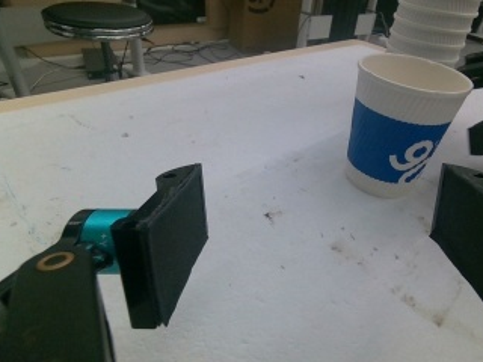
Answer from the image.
Query: Determine the length of the blue-banded top cup seen at (412, 91).
Result: 10.6 cm
Query: What width must the gripper clear to close on the blue-banded top cup seen at (412, 91)?
Result: 6.4 cm
Query: Where along the depth axis is the blue-banded top cup seen at (412, 91), counting from the camera?
Result: 20.3 cm
